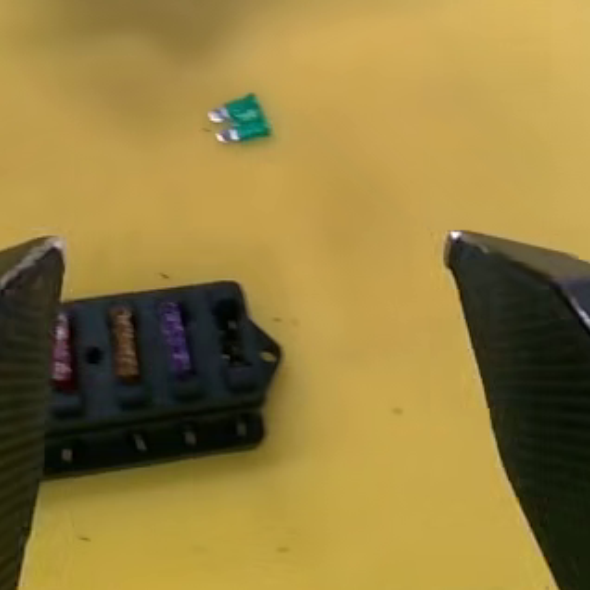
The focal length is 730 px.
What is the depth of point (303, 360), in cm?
23.0
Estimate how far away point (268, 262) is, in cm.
24.6
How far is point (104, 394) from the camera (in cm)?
19.4
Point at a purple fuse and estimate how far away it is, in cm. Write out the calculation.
Position in the image: (169, 312)
Opposite edges: (167, 300), (183, 375)
Size in pixels = √((183 - 167)² + (375 - 300)²) = 77 px
Actual size ≈ 2.2 cm
Distance from the camera = focal length · actual size / size in pixels = 730 · 2.2 / 77 = 20.9 cm
